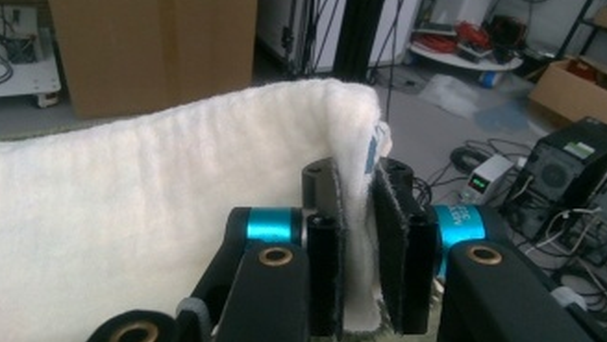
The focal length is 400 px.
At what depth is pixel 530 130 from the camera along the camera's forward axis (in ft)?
7.179

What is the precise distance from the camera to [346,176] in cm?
10.6

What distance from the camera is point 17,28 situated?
1.767 meters

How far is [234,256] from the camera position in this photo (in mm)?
78

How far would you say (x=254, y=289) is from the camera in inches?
2.40

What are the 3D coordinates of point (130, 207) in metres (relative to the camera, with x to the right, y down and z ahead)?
(-0.072, 0.016, 0.169)

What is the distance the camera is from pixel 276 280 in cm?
6.3

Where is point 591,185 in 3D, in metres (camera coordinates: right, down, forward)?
(0.999, 0.052, 1.364)

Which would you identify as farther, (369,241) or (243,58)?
(243,58)

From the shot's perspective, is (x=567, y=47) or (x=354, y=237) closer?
(x=354, y=237)

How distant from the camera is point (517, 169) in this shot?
151.3 centimetres

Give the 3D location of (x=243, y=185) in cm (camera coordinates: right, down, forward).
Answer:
(-2.4, 0.6, 16.5)

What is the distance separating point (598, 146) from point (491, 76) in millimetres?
1345

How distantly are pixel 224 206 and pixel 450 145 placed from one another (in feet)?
6.360

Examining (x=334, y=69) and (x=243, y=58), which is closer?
(x=334, y=69)

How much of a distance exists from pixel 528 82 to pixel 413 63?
81.7 cm

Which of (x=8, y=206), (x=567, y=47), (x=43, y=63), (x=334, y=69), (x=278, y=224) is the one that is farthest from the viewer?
(x=567, y=47)

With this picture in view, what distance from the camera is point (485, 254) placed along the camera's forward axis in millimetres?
70

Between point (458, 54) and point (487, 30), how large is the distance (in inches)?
15.71

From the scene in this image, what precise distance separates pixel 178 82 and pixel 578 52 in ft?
8.424

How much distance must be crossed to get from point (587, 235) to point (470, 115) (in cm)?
102.6

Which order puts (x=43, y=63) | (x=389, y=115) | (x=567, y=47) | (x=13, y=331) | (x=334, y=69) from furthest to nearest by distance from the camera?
(x=567, y=47) → (x=389, y=115) → (x=43, y=63) → (x=334, y=69) → (x=13, y=331)

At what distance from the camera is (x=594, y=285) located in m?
1.304
